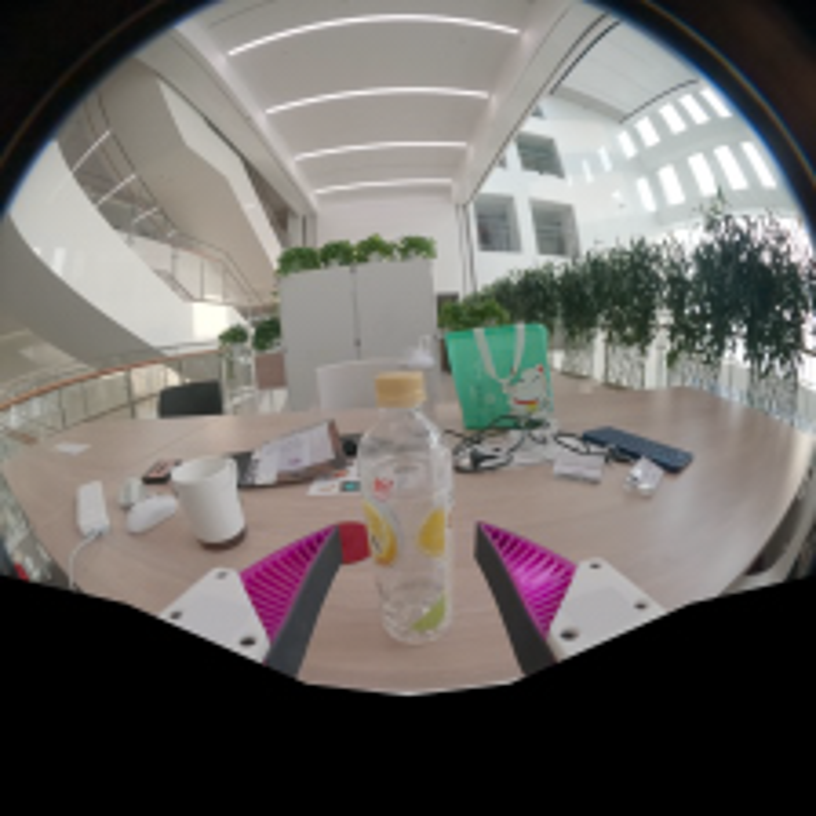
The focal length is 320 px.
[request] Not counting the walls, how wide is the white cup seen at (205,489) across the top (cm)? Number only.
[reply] 8.0
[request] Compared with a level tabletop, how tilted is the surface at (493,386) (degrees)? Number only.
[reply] 89
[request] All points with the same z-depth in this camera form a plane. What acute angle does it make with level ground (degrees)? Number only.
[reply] 76
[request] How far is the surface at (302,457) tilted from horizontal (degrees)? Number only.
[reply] 13
